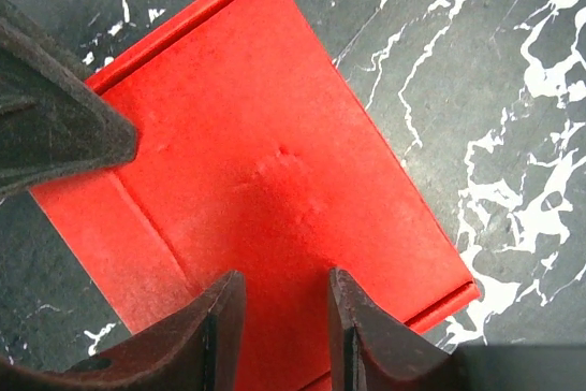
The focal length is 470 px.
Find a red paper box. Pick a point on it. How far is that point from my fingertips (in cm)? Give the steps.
Where the fingertips would meet: at (282, 279), depth ≈ 14.9 cm
Red paper box: at (266, 191), depth ≈ 15.0 cm
Ahead = object depth − fingertip depth = 15.0 − 14.9 = 0.1 cm
Right of the fingertips ≈ -0.5 cm
Down from the fingertips ≈ -2.8 cm
Straight-line distance = √(ahead² + right² + down²) = √(0.1² + (-0.5)² + (-2.8)²) = 2.8 cm
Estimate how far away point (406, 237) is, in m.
0.149
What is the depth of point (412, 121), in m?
0.172
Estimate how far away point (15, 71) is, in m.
0.108
